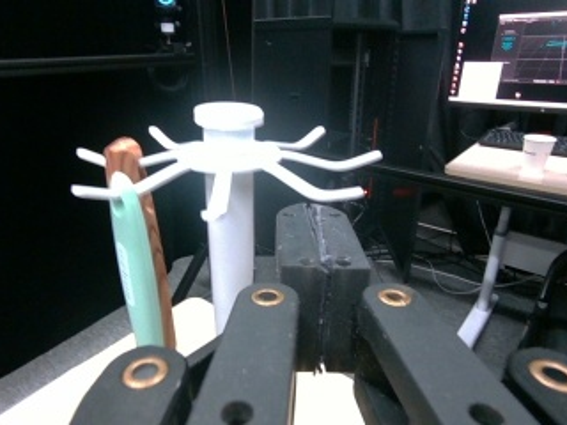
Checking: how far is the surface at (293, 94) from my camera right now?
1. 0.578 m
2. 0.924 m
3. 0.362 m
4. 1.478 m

4.

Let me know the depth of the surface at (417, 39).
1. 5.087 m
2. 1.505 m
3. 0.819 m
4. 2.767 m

2.

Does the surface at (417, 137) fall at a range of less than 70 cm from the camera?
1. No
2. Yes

1.

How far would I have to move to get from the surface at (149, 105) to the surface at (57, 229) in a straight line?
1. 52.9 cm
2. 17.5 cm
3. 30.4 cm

1.

